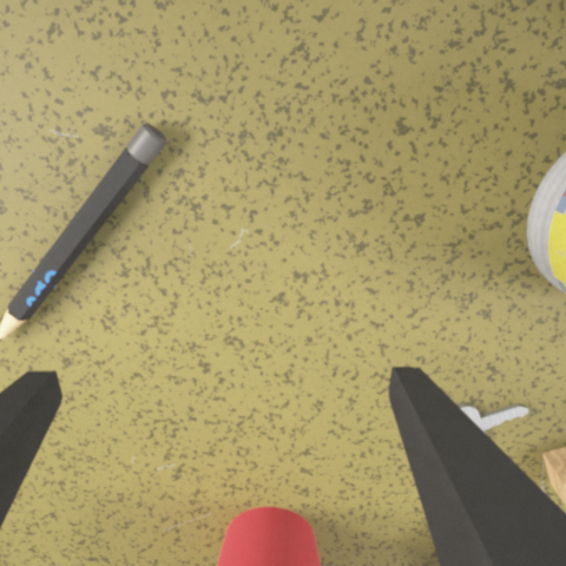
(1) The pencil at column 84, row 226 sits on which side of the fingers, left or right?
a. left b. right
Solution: a
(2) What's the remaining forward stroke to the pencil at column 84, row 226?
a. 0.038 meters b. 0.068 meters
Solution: b
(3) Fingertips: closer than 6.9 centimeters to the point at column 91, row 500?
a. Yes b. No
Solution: b
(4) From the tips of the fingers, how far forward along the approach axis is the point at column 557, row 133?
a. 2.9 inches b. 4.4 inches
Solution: a
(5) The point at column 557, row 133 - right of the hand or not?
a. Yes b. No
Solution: a
